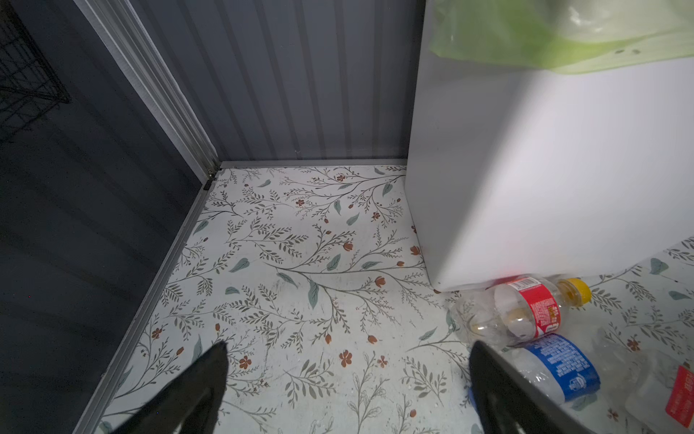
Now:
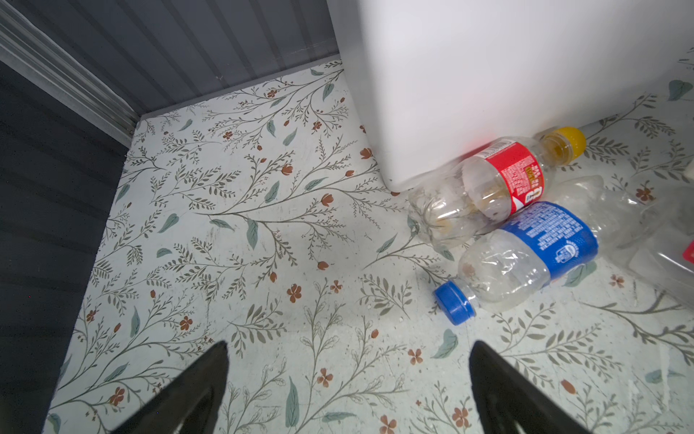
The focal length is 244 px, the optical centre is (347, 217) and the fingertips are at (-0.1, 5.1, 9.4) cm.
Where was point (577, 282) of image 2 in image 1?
[581, 408]
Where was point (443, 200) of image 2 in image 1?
[482, 312]
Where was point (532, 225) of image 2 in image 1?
[551, 353]
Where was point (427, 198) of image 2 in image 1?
[469, 308]
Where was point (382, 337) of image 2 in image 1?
[419, 418]
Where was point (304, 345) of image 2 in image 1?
[350, 409]
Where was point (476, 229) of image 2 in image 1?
[507, 343]
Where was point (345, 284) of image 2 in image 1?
[390, 361]
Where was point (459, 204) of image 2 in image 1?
[495, 320]
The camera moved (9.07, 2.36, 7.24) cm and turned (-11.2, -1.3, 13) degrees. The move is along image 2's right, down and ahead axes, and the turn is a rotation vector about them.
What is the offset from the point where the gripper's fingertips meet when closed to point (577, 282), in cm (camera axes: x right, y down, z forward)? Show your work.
Match in image 1: (581, 408)
Lens distortion: small
Without the rotation = (581, 408) rotated by (11.2, 1.3, -13) degrees = (596, 293)
Shift in x = 596 − 577 = 19 px
Pixels from centre = 596 − 347 = 249 px
Depth = (focal length × move right − pixels from centre × move ahead) / shift = (244 × 9.07 − 249 × 7.24) / 19 = (2213.08 − 1802.76) / 19 = 410.32 / 19 = 21.6 cm
Right of the camera ≈ 20.4 cm
Down from the camera ≈ 5.4 cm
Offset = (right, down, depth) − fingertips = (20.4, 5.4, 21.6) − (-0.1, 5.1, 9.4) = (20.5, 0.3, 12.2) cm
Between the fingers? no
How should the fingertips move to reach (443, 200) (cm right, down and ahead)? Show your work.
Match in image 1: (482, 312)
Lens distortion: small
Without the rotation = (482, 312) rotated by (11.2, 1.3, -13) degrees = (496, 230)
Shift in x = 496 − 443 = 53 px
Pixels from centre = 496 − 347 = 149 px
Depth = (focal length × move right − pixels from centre × move ahead) / shift = (244 × 9.07 − 149 × 7.24) / 53 = (2213.08 − 1078.76) / 53 = 1134.32 / 53 = 21.4 cm
Right of the camera = (x − centre x) × depth / focal length = (443 − 347) × 21.4 / 244 = 8.4 cm
Down from the camera = (y − centre y) × depth / focal length = (200 − 217) × 21.4 / 244 = -1.5 cm
Offset = (right, down, depth) − fingertips = (8.4, -1.5, 21.4) − (-0.1, 5.1, 9.4) = (8.5, -6.6, 12.0) cm
Between the fingers? no
